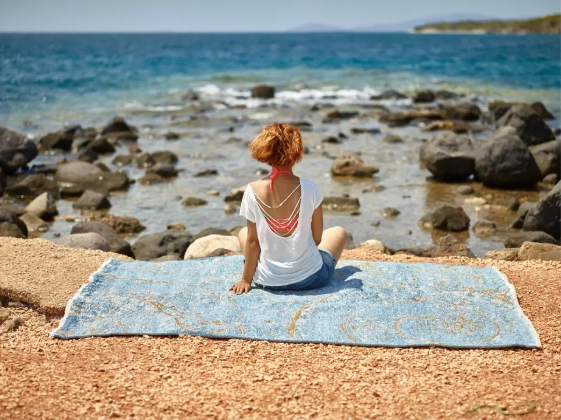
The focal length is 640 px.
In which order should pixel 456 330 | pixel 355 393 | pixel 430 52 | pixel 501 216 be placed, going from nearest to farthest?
pixel 355 393 < pixel 456 330 < pixel 501 216 < pixel 430 52

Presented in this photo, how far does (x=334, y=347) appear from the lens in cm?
487

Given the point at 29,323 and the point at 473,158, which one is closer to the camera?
the point at 29,323

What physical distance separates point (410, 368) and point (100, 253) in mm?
3741

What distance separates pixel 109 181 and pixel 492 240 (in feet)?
25.7

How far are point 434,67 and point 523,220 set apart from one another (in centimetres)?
3805

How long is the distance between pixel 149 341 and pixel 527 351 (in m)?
2.88

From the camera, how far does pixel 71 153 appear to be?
1759 cm

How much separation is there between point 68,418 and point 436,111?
71.6 feet

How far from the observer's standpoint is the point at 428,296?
559cm

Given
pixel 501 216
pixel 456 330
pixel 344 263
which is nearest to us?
pixel 456 330

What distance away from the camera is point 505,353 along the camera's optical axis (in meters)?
4.80

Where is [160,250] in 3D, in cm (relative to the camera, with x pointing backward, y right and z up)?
(-888, -167, -57)

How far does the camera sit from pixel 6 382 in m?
4.31

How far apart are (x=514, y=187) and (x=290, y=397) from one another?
32.7ft

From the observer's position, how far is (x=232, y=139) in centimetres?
1881

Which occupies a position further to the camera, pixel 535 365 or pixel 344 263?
pixel 344 263

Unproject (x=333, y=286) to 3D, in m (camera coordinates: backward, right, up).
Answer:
(-5.79, 0.48, -0.69)

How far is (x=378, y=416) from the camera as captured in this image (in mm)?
3914

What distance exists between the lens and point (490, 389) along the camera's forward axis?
423 centimetres

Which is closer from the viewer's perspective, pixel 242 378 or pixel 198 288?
pixel 242 378

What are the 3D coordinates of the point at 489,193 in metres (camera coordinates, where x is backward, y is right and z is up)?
(-12.53, 4.11, 0.33)

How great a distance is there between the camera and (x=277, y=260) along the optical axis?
566 centimetres
